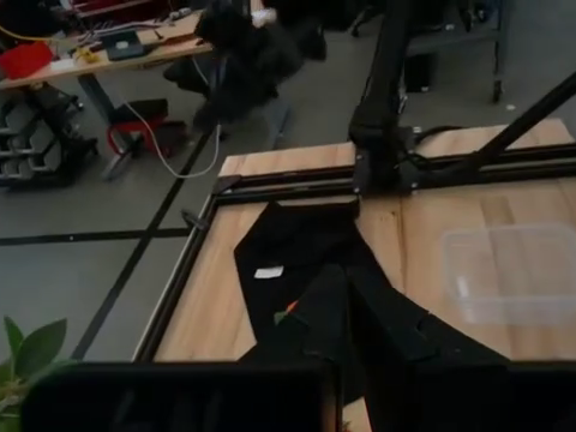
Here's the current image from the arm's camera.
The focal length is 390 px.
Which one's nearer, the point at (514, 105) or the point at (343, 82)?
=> the point at (514, 105)
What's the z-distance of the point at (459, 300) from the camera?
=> 0.50 metres
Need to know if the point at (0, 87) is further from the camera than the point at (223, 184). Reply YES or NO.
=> YES
